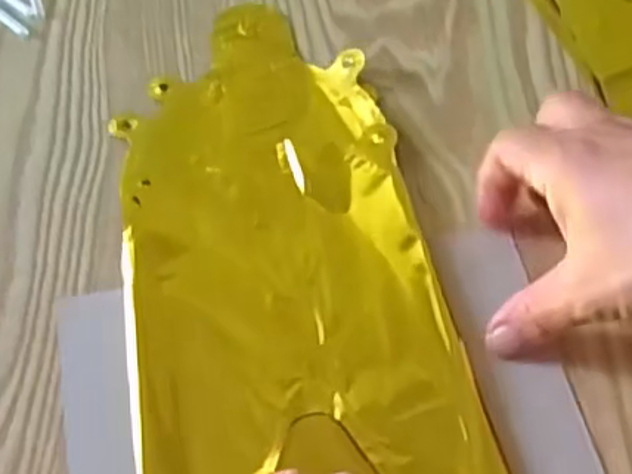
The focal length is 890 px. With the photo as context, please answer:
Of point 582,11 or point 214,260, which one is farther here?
point 582,11

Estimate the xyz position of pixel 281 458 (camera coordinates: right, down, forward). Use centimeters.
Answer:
(-1.3, 8.2, 32.7)

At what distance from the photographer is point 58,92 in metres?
0.424

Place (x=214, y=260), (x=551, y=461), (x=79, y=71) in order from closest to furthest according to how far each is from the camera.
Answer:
(x=551, y=461)
(x=214, y=260)
(x=79, y=71)

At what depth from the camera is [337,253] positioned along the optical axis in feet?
1.235

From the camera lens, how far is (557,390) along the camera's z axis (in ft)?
1.142

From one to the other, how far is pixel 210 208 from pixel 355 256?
0.219ft

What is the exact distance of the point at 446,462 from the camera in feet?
1.068

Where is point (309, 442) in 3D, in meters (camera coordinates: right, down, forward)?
(-0.003, 0.077, 0.332)

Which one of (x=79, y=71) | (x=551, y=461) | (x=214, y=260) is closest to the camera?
(x=551, y=461)

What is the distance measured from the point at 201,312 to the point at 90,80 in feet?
0.468

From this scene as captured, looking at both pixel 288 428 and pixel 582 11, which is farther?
pixel 582 11

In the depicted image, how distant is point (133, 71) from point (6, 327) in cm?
14.5

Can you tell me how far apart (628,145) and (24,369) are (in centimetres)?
24.1

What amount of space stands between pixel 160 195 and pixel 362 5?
0.156 m

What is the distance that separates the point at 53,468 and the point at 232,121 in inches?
6.84

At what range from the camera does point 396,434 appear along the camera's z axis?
0.333 metres

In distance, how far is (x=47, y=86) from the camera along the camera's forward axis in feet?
1.397

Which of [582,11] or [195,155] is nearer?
[195,155]

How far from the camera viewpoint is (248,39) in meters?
0.442

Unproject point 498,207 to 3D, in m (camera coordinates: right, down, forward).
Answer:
(0.076, -0.012, 0.376)

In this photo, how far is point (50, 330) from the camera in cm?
35.6

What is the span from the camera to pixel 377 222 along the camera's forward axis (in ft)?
1.253
